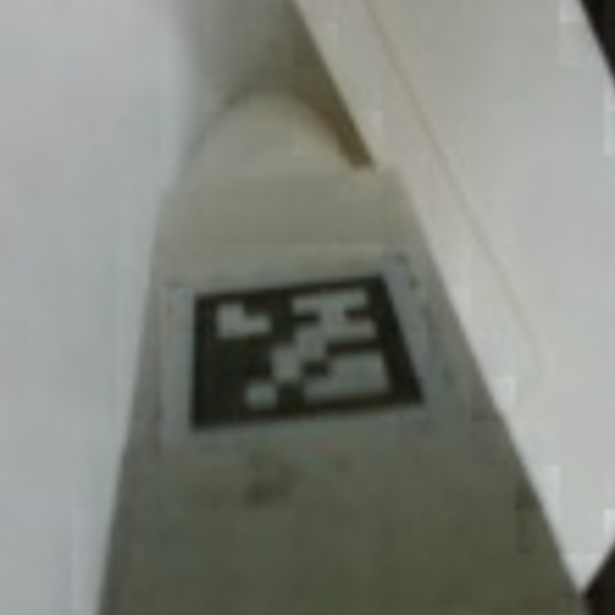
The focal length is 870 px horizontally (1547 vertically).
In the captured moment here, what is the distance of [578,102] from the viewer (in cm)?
11.7

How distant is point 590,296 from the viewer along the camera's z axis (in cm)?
12.2

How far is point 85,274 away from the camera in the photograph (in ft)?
0.449

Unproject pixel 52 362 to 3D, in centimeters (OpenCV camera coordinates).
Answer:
(-4.1, 0.5, 13.9)

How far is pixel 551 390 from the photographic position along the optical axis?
0.123 meters

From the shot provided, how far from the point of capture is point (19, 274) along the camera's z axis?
135 mm

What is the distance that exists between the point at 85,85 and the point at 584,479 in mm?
80

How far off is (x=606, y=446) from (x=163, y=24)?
0.240 ft

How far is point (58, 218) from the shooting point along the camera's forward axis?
135 millimetres

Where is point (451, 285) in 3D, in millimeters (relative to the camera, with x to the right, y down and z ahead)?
(19, -2, 119)

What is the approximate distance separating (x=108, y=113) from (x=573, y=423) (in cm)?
7.3

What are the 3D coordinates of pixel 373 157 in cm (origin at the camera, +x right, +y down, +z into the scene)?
(0.9, -1.1, 11.4)

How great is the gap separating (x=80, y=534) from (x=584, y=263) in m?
0.083

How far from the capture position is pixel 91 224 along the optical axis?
0.446 feet

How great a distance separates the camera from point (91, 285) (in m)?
0.137

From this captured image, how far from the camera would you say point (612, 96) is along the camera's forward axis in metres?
0.118
